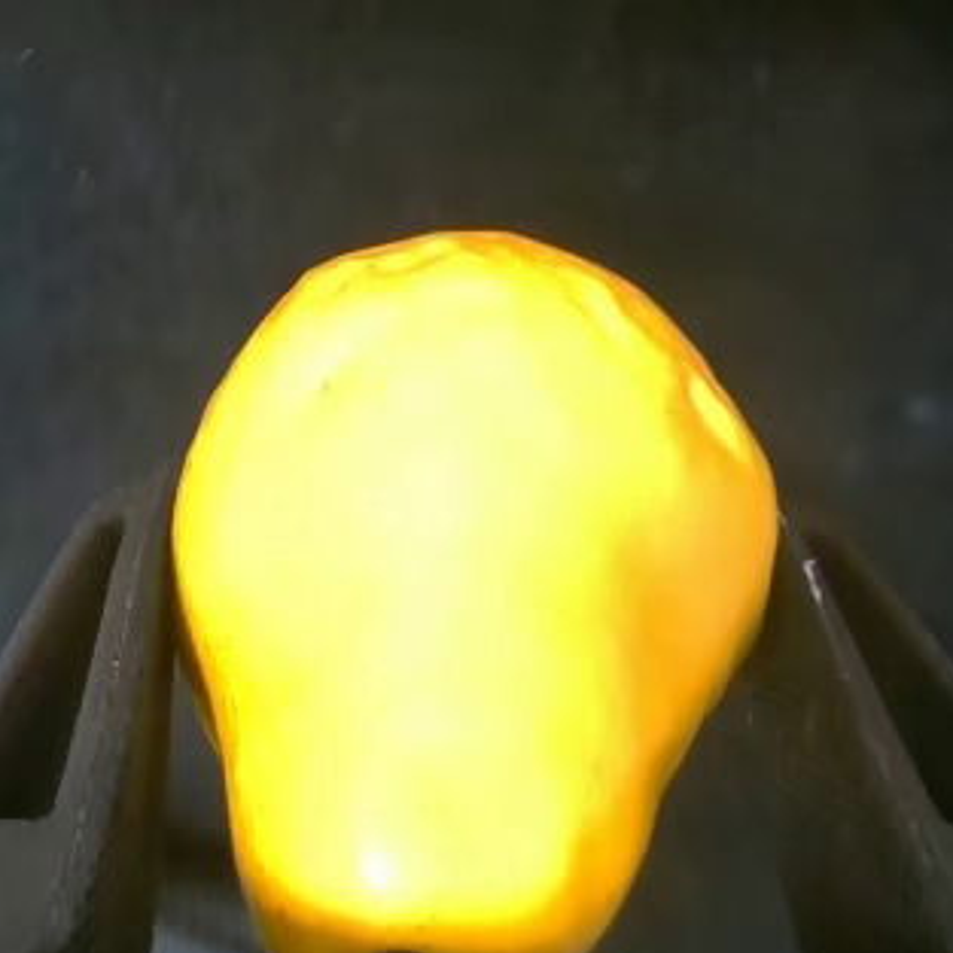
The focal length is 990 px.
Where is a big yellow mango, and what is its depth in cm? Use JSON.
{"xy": [479, 522], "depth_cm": 8.8}
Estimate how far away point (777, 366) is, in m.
0.159
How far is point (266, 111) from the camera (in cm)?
14.9
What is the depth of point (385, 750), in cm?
8.1
